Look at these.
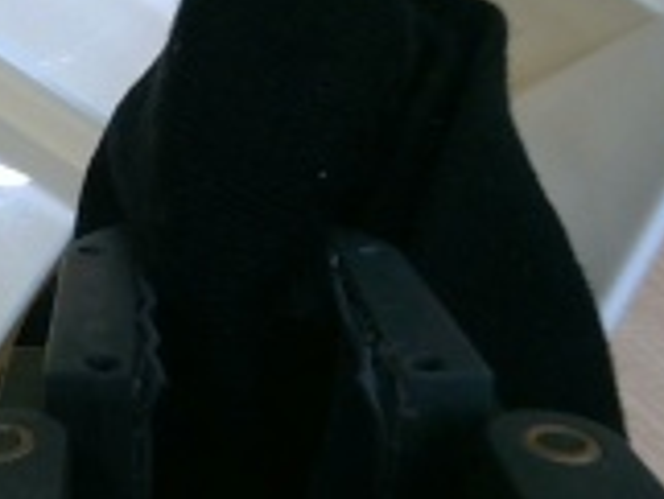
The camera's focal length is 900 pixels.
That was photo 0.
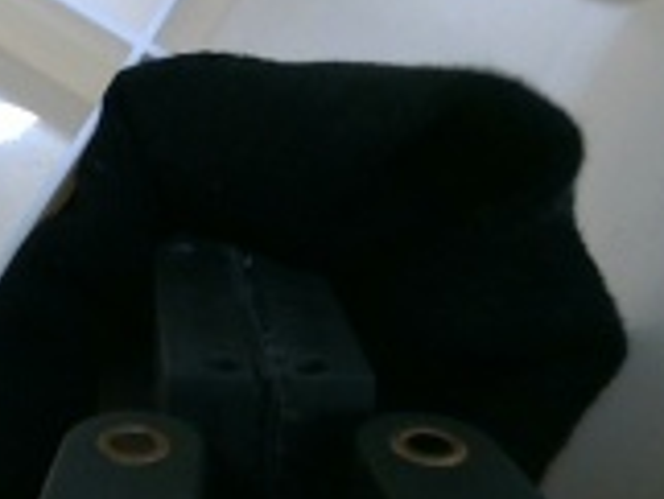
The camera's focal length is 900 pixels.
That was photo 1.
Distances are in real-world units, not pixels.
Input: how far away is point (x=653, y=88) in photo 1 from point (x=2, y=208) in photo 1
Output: The distance is about 9.5 cm.
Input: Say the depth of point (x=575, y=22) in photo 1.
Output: I'd estimate 15.3 cm.
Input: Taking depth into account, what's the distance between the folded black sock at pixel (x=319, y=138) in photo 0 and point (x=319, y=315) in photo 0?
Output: Roughly 1.8 cm.
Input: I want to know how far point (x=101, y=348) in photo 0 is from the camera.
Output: 7.4 cm.
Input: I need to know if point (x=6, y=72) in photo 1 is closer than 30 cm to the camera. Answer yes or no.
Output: yes
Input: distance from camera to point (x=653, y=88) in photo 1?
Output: 13.3 cm or so.
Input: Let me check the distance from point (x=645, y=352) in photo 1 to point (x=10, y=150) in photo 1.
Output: I get 9.4 cm.
